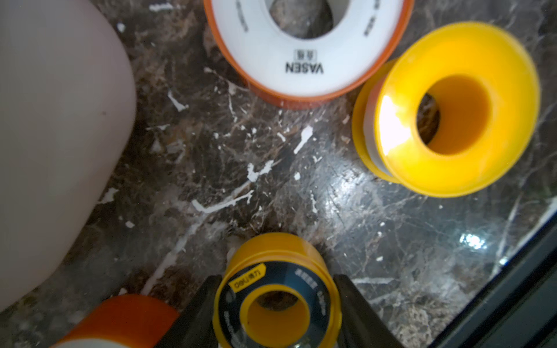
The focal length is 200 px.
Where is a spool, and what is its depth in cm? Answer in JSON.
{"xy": [277, 300], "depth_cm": 11.0}
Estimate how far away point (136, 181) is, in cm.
10.1
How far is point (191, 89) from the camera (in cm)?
9.4
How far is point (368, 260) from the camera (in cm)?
10.7
